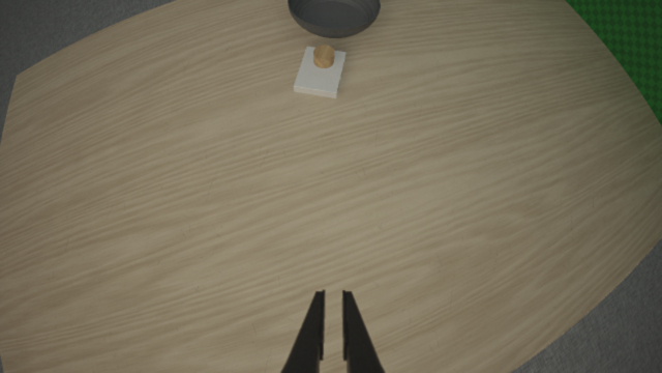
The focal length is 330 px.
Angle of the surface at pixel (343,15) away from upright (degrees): 90
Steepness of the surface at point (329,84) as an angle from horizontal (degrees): 0
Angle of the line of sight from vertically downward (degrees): 23
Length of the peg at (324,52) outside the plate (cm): 1.6
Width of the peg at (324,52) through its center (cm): 2.6
